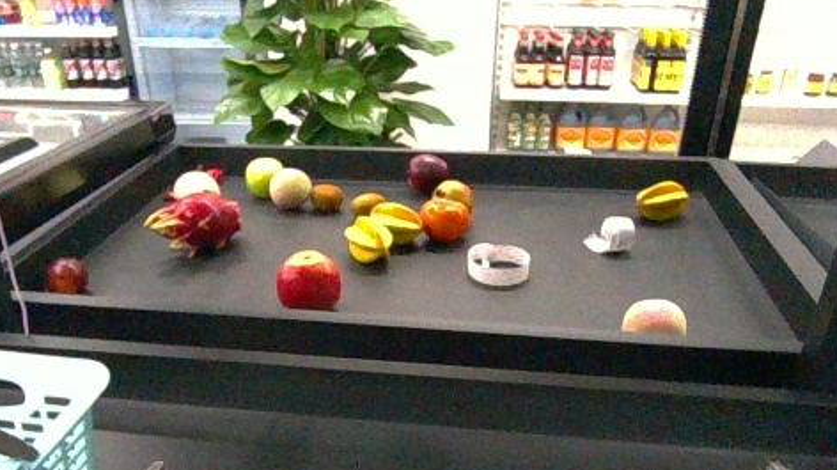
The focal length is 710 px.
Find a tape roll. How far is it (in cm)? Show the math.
Location: (515, 259)
Edge pixels: (469, 265), (529, 265)
Span in the image = 529 - 469 = 60 px
Real span ≈ 9.5 cm
Distance = focal length * real span / span in the image = 710 * 9.5 / 60 = 112.4 cm
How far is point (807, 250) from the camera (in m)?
1.029
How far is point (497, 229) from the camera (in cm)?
128.3
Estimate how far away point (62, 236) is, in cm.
113.7
